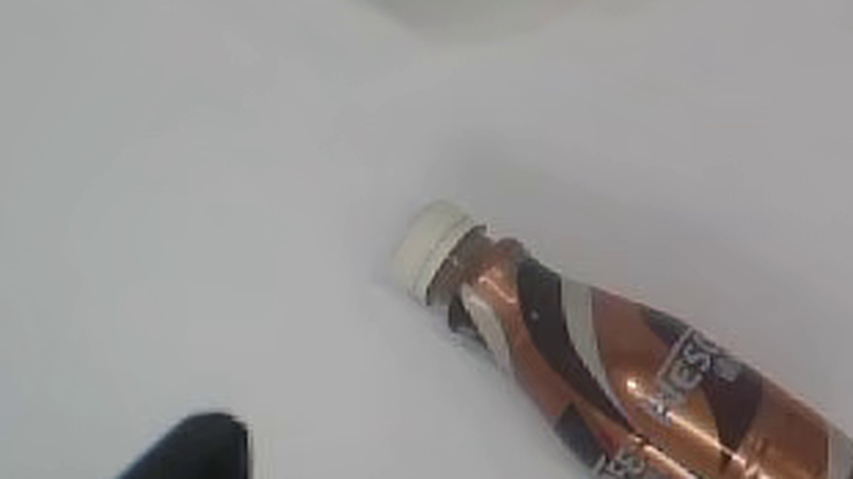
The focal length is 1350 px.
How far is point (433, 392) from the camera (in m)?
0.473
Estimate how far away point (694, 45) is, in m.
0.513
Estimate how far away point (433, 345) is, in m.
0.477
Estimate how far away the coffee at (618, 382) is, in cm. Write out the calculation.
True size ≈ 5.3 cm
Edges: (572, 452), (664, 315)
Apparent size = √((664 - 572)² + (452 - 315)²) = 165 px
Depth = focal length × true size / apparent size = 1350 × 5.3 / 165 = 43.4 cm
